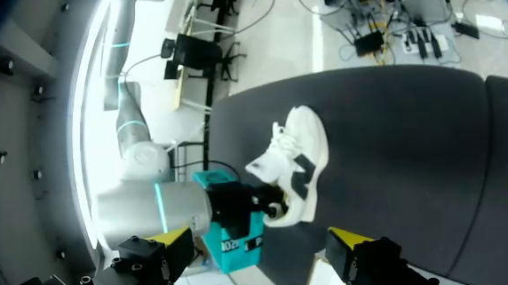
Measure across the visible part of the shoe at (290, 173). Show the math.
Physical size ≈ 23.0 cm
Opposite edges: (280, 126), (300, 221)
Size in pixels = √((300 − 280)² + (221 − 126)²) = 97 px
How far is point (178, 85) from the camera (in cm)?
244.9
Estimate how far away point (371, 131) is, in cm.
31.5
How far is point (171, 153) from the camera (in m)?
2.674
